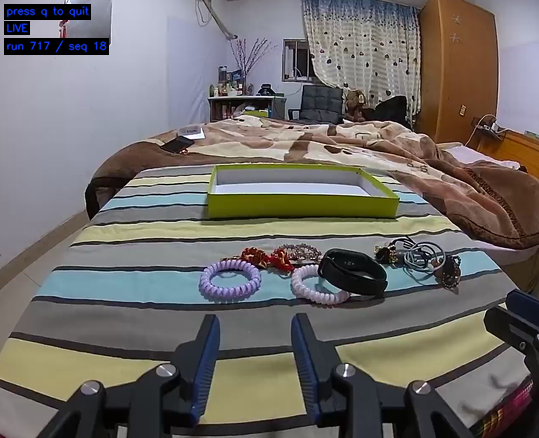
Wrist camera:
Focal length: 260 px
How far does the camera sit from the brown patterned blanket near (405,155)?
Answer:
1123 mm
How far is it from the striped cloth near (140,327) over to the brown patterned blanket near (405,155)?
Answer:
1291 mm
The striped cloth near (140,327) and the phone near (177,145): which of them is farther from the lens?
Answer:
The phone
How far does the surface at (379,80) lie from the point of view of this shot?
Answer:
2325 mm
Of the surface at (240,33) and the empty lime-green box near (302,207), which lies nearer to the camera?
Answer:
The empty lime-green box near (302,207)
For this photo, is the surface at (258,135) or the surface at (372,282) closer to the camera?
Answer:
The surface at (372,282)
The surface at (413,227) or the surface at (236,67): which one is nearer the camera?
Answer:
The surface at (413,227)
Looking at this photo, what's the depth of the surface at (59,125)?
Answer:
1052 mm
